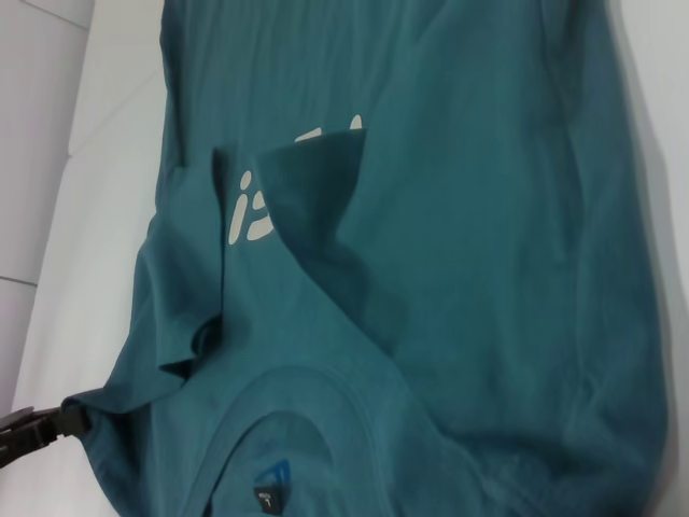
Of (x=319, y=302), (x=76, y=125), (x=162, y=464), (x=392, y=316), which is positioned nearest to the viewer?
(x=392, y=316)

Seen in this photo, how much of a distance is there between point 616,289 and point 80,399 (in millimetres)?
400

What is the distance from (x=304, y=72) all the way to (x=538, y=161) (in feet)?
0.69

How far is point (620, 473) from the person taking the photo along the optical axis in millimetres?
201

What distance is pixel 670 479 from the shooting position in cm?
19.8

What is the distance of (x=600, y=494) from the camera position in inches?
7.95

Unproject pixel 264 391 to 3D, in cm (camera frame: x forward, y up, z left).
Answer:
(35.9, -7.1, 4.8)

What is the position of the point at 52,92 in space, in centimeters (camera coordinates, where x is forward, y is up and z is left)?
(94.5, 24.4, 42.8)

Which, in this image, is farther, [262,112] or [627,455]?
[262,112]

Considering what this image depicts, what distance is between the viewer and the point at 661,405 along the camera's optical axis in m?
0.20

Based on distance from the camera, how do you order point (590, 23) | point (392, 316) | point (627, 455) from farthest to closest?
point (392, 316) > point (590, 23) > point (627, 455)

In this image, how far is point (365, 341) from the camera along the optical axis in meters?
0.30

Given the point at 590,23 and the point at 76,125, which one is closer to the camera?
the point at 590,23

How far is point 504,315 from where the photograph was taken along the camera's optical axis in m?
0.24

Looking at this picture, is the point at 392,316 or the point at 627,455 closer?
the point at 627,455

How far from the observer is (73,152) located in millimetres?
866

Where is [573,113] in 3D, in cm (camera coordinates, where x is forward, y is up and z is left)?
(24.0, 5.4, -8.1)

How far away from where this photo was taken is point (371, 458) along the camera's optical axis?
0.908 ft

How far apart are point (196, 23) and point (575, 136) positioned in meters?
0.44

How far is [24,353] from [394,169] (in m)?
0.70

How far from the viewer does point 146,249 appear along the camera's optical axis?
1.645ft

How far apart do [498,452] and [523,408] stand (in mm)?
17

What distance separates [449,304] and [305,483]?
11.8 cm
